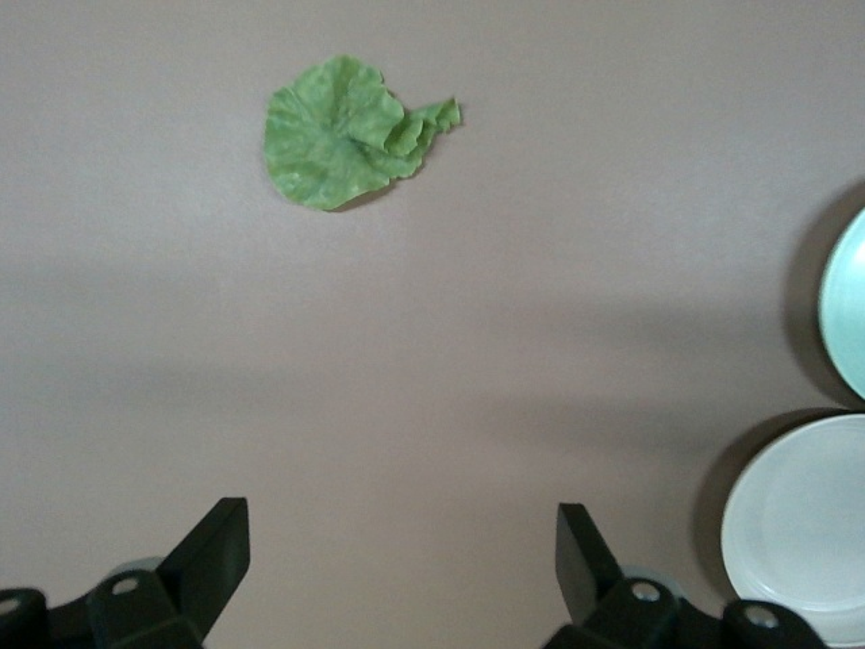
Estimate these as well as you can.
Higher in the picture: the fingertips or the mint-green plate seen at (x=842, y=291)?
The mint-green plate seen at (x=842, y=291) is higher in the picture.
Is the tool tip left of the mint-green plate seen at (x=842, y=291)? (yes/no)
Yes.
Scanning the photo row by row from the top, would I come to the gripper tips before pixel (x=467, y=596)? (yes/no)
Yes.
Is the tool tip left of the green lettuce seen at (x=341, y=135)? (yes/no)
No.
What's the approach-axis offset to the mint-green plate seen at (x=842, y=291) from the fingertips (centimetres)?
Around 23.9 centimetres forward.
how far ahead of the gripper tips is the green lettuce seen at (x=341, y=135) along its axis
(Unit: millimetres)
Around 247 millimetres forward.
